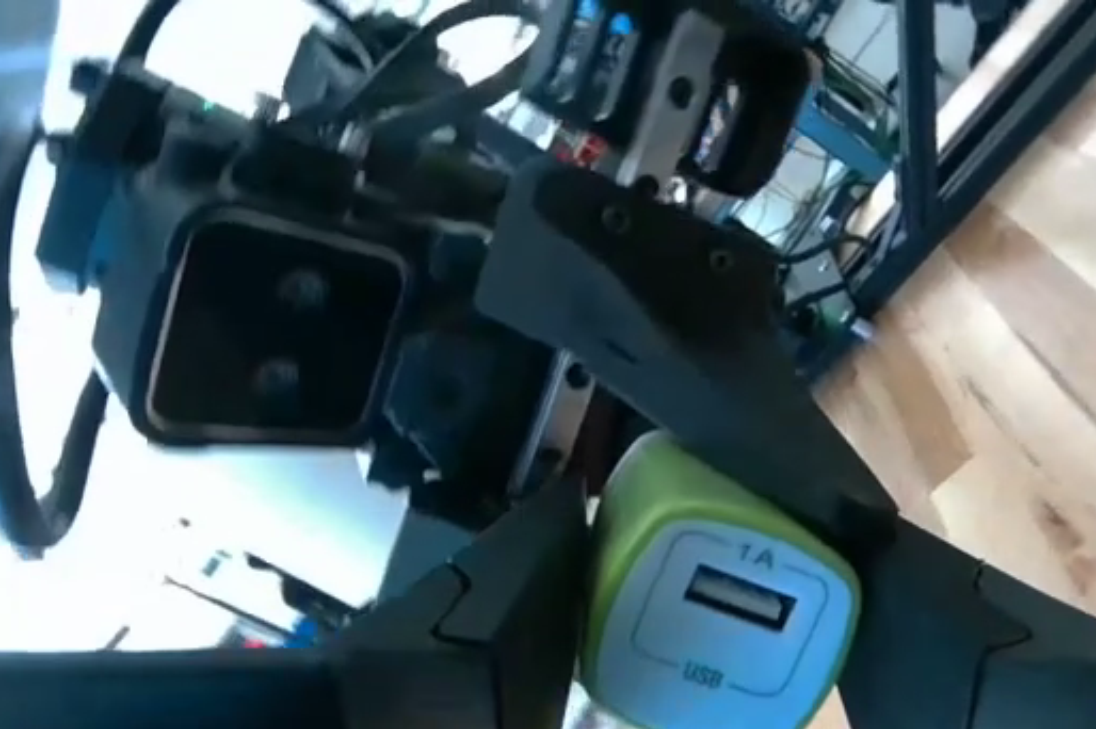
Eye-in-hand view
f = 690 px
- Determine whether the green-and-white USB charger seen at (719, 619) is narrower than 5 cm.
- yes
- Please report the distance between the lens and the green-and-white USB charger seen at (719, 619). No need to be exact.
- 8 cm
